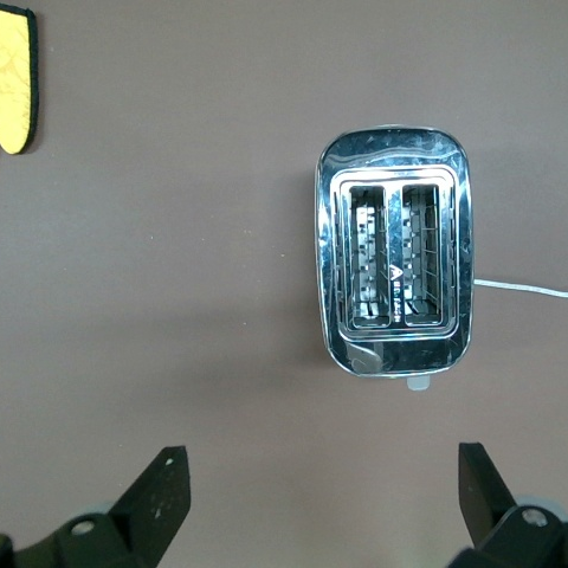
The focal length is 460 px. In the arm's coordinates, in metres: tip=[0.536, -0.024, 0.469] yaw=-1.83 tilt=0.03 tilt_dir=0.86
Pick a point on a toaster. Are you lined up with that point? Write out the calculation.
Toaster: pixel (394, 266)
Going straight down, the gripper lands at: (347, 313)
Gap right in the image ~ 0.047 m
Gap up in the image ~ 0.047 m
Image right, in the arm's axes = (cos(yaw), sin(yaw)) = (cos(-1.83), sin(-1.83)) = (-0.256, -0.967)
Image up, in the arm's axes = (-sin(yaw), cos(yaw)) = (0.967, -0.256)
Move = gap right * image right + gap up * image up = 0.047 * (-0.256, -0.967) + 0.047 * (0.967, -0.256) = (0.033, -0.057) m
Goal = tip + move = (0.536, -0.024) + (0.033, -0.057) = (0.569, -0.081) m
Distance to move = sqrt(0.033**2 + (-0.057)**2) = 0.066 m
Lined up (within 0.02 m)? 0.066 >= 0.02, so no
